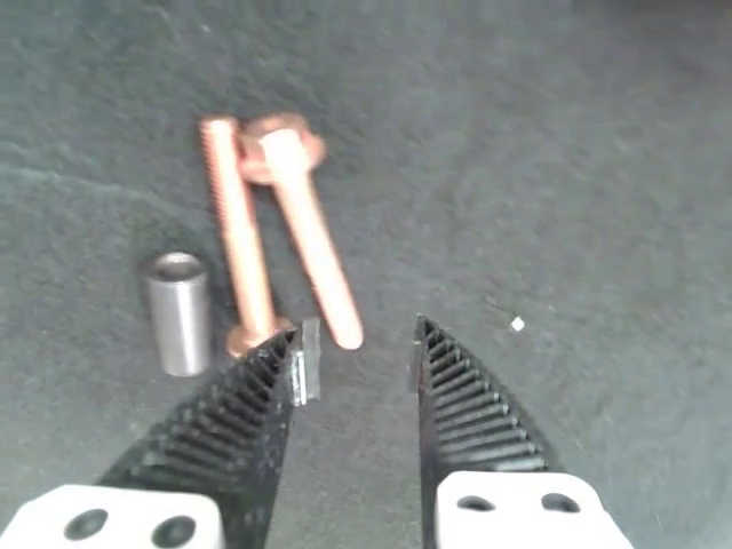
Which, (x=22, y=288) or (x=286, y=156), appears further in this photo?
(x=22, y=288)

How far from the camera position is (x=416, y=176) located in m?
0.135

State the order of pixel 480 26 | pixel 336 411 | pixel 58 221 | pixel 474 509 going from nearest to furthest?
1. pixel 474 509
2. pixel 480 26
3. pixel 58 221
4. pixel 336 411

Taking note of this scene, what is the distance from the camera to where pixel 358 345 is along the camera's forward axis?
161 millimetres

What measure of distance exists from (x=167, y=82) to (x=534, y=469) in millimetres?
114

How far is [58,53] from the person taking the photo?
0.119 metres

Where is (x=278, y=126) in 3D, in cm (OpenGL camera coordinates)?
(-2.1, 3.5, -12.3)

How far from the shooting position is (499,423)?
0.093 m

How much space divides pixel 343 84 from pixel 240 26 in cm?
2.6

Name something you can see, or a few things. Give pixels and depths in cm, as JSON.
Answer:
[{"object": "loose sleeve", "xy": [181, 315], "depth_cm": 15.4}]

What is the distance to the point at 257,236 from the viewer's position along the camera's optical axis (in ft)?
0.474

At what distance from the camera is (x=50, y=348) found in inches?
6.58

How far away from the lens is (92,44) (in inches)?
4.65

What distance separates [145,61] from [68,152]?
0.033m

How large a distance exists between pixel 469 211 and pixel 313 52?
0.186 ft

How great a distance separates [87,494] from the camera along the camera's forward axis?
0.241 feet

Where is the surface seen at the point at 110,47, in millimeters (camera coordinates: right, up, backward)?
(-58, 52, -119)

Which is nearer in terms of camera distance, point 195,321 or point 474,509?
point 474,509
